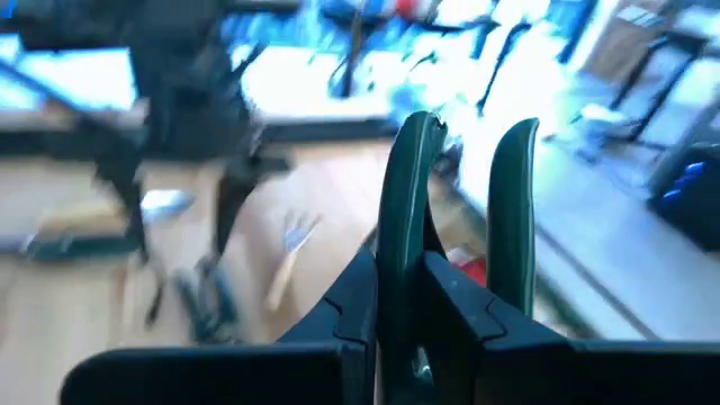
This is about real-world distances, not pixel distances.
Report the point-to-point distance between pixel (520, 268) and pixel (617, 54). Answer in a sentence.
The actual distance between pixel (520, 268) and pixel (617, 54) is close to 5.32 metres.
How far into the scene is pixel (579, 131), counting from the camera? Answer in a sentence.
Pixel (579, 131) sits 3.30 metres from the camera.
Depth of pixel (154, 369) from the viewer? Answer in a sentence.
Relative to the camera, pixel (154, 369) sits at a depth of 0.04 metres.
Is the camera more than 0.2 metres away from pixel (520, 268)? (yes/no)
no
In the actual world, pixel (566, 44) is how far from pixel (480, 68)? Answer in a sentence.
The direct distance between pixel (566, 44) and pixel (480, 68) works out to 1.49 metres.
